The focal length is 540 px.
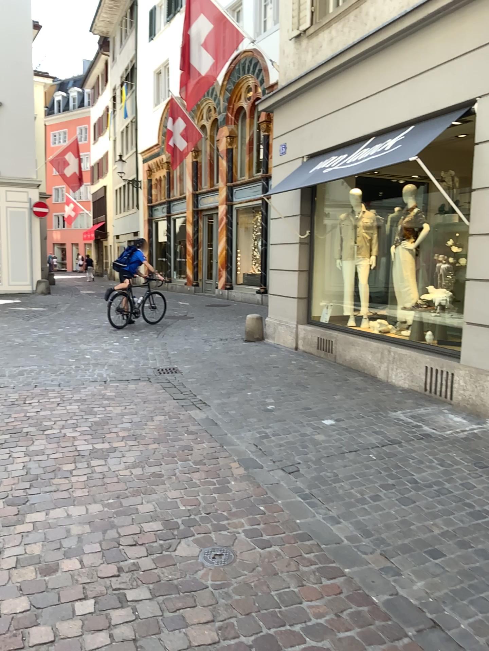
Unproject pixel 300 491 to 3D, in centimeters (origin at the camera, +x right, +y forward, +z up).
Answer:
(35, 348, -107)

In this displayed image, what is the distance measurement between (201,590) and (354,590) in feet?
2.28

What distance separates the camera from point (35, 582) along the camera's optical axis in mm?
2410

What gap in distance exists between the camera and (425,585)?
253 centimetres

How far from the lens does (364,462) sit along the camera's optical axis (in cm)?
392

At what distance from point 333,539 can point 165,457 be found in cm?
148

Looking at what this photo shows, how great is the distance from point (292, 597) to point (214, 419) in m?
2.56

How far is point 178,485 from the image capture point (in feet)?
11.4

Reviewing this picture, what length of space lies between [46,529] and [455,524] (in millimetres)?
2249

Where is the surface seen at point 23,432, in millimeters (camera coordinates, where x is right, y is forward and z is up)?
(-1776, 4348, -869)

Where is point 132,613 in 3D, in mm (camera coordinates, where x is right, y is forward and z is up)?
(-462, 2229, -1185)

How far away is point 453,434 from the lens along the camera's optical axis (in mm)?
4414

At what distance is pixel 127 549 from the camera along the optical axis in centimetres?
269

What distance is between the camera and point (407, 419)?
15.7 feet

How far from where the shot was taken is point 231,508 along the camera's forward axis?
3.20 m

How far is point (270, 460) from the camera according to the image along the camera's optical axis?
13.0 ft
